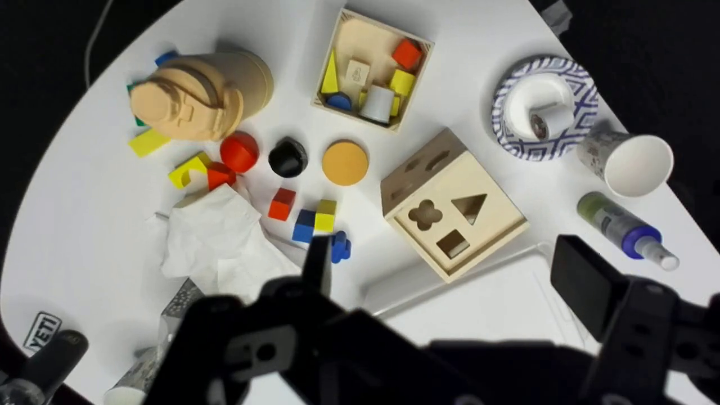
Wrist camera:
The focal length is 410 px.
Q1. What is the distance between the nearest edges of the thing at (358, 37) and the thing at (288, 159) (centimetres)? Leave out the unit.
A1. 6.6

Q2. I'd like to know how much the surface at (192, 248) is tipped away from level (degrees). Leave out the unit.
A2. 15

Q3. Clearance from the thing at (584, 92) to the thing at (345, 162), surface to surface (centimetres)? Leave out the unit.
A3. 19.4

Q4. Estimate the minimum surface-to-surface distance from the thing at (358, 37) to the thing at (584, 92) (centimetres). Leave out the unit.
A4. 11.1

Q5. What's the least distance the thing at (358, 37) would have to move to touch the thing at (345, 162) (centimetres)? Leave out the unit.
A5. 3.6

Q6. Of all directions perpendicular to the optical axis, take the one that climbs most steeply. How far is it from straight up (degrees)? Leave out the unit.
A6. 69

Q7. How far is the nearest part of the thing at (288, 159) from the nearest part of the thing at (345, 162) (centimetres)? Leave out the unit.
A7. 2.4

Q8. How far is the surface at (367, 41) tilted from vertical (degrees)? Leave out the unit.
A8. 88

